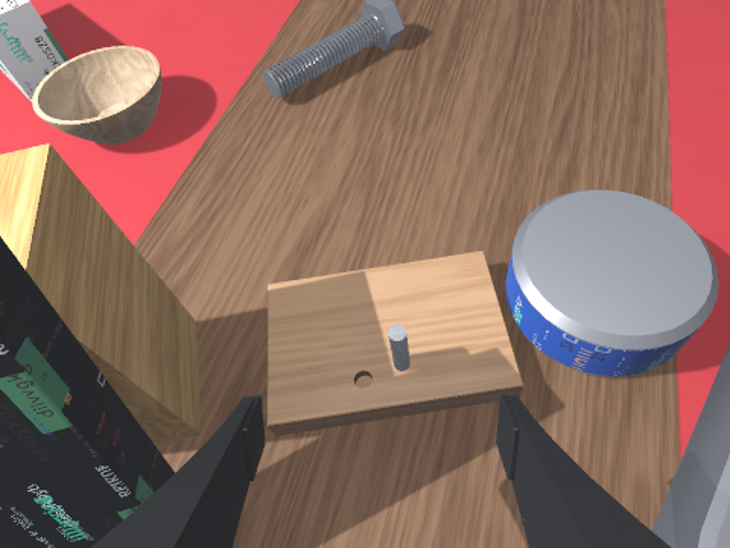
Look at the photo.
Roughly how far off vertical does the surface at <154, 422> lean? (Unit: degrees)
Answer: 0°
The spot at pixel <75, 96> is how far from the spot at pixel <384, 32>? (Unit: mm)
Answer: 220 millimeters
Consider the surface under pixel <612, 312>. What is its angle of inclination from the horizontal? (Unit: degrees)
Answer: 0°
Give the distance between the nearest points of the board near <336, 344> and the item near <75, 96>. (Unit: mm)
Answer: 159 millimeters
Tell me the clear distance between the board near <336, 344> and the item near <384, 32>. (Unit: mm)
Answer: 153 millimeters
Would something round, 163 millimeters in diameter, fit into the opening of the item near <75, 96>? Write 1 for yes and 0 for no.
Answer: 0
